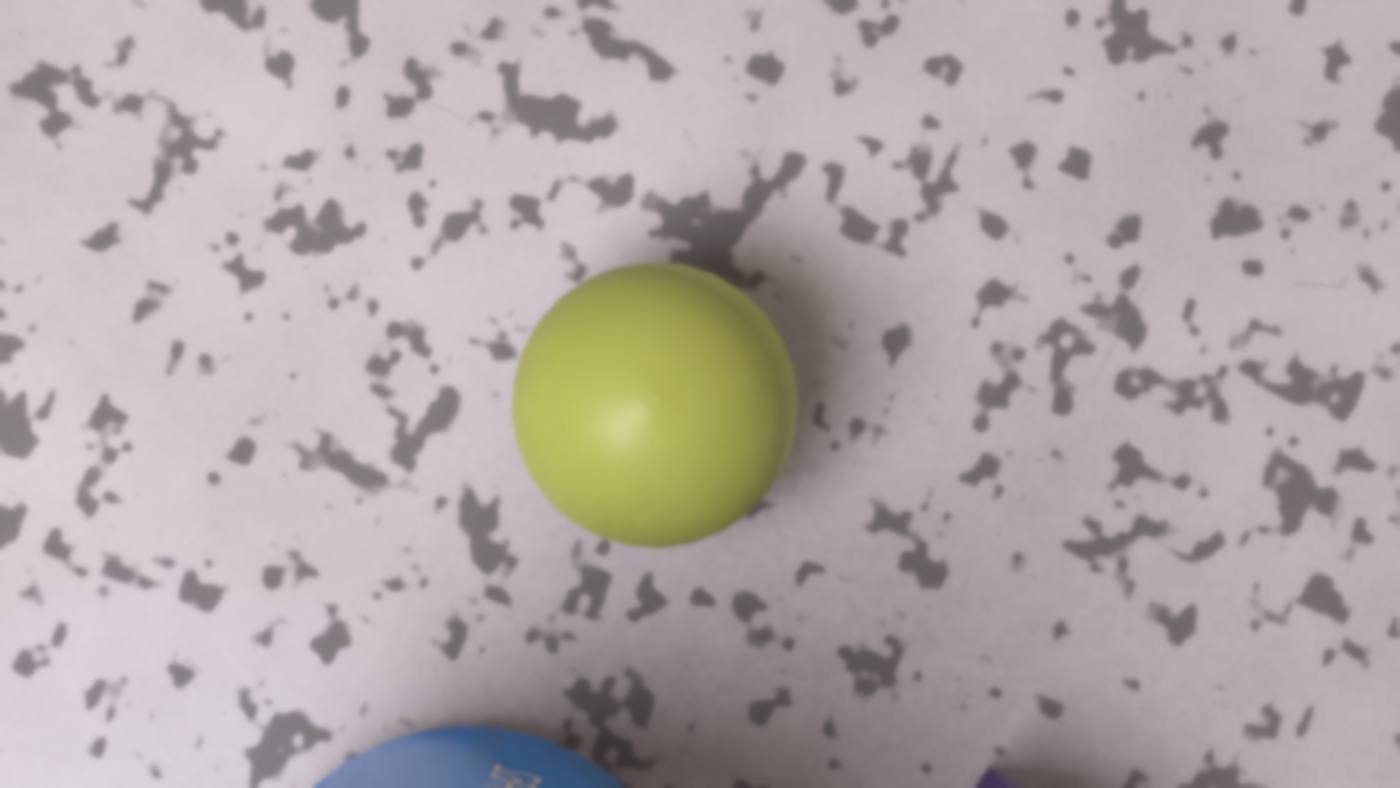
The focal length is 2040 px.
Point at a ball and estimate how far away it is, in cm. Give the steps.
Position in the image: (654, 405)
Edges: (512, 394), (796, 416)
Size in pixels = sqrt((796 - 512)^2 + (416 - 394)^2) = 285 px
True size ≈ 4.1 cm
Depth = focal length * true size / size in pixels = 2040 * 4.1 / 285 = 29.3 cm
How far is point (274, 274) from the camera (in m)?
0.321
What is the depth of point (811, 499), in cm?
32.0
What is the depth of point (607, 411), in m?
0.279
